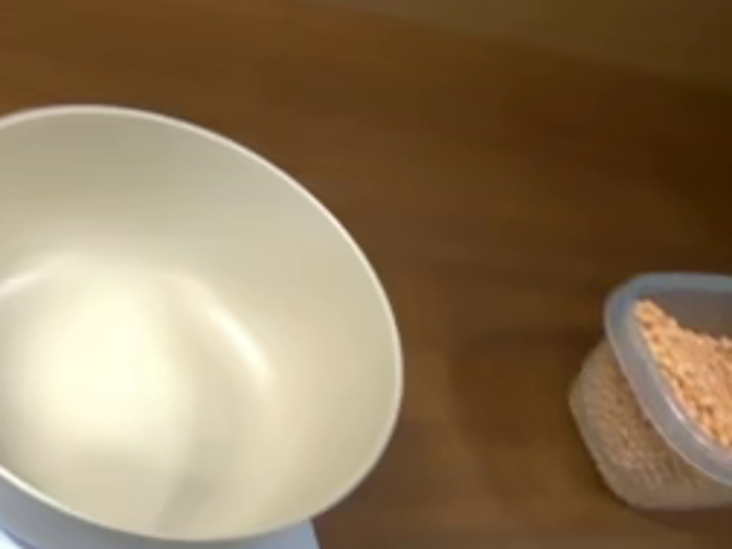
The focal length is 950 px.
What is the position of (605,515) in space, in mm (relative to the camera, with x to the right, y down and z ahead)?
(117, 119, 466)

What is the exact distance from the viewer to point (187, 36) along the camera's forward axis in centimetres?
56.9

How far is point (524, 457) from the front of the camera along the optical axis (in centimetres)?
46.6

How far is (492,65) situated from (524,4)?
0.053m

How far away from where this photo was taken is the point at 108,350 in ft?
1.143

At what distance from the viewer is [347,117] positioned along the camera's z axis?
1.925 feet

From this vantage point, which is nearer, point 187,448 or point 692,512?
point 187,448

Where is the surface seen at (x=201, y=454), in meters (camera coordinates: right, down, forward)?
(-0.060, 0.066, 0.339)

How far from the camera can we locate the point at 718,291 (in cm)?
50.7

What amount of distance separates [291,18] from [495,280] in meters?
0.228

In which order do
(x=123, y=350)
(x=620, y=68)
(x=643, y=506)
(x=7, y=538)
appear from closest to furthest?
(x=7, y=538), (x=123, y=350), (x=643, y=506), (x=620, y=68)

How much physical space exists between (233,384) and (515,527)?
0.160m

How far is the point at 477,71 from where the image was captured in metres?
0.698

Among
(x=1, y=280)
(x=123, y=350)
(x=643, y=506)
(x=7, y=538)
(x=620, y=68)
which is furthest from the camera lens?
(x=620, y=68)

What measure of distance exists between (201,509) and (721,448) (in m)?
0.232

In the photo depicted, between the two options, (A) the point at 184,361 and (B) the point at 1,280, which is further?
(A) the point at 184,361

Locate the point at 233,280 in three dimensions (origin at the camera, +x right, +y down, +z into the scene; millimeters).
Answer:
(-53, 3, 372)

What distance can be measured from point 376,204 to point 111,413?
0.248m

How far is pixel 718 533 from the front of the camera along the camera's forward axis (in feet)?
1.626

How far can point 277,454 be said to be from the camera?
1.113ft

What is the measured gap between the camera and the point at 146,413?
1.120 feet

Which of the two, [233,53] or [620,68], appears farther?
[620,68]

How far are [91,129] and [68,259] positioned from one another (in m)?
0.051
